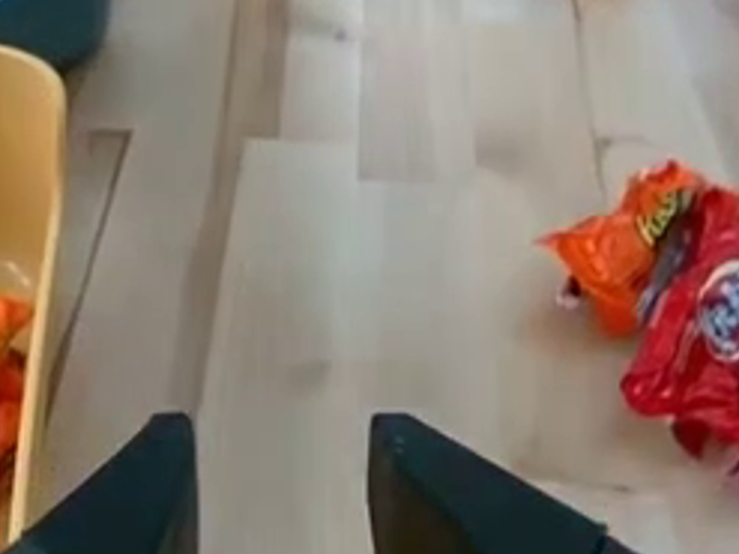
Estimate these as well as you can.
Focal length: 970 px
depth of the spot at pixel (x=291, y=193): 353 mm.
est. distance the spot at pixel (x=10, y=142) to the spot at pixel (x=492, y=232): 166 mm.
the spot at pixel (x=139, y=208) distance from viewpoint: 340 mm.
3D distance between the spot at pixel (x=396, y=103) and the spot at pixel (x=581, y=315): 122 mm.
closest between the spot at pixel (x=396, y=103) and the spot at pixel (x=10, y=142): The spot at pixel (x=10, y=142).
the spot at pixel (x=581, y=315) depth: 325 mm.
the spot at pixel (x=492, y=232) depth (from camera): 349 mm.
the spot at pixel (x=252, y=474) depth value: 270 mm.
